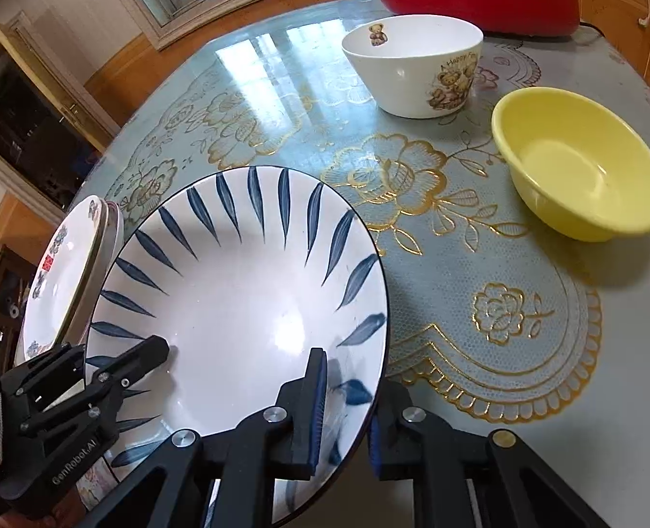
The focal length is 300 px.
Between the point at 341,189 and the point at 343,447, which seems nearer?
the point at 343,447

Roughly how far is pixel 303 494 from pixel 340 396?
39 mm

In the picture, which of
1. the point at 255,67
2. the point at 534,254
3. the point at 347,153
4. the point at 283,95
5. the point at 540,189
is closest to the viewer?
the point at 540,189

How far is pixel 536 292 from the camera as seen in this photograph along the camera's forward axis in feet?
0.409

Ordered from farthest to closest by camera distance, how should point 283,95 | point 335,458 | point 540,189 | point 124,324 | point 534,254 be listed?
point 283,95 > point 124,324 > point 534,254 > point 540,189 > point 335,458

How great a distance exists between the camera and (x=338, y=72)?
0.926 feet

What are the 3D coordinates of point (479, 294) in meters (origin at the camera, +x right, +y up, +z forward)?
(0.078, -0.015, 0.136)

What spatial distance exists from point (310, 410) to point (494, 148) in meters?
0.199

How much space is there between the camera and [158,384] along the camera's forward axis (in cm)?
16.0

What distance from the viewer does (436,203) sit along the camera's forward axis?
0.168 metres

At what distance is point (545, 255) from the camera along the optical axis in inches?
5.14

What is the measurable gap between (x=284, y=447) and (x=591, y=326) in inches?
6.07

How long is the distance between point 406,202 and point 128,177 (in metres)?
0.385

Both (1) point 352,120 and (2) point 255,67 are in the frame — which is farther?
(2) point 255,67

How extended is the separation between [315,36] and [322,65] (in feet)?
0.464

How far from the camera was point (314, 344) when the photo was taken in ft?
0.450

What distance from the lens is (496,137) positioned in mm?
123

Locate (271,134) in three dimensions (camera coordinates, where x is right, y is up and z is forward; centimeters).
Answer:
(-5.1, 12.1, 25.7)

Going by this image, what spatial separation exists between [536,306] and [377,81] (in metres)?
0.177

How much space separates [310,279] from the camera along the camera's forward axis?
0.476ft

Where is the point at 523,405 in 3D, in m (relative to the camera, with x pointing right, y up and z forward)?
(0.092, -0.065, 0.104)

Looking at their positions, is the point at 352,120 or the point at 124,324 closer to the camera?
the point at 124,324

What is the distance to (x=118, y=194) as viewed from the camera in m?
0.335
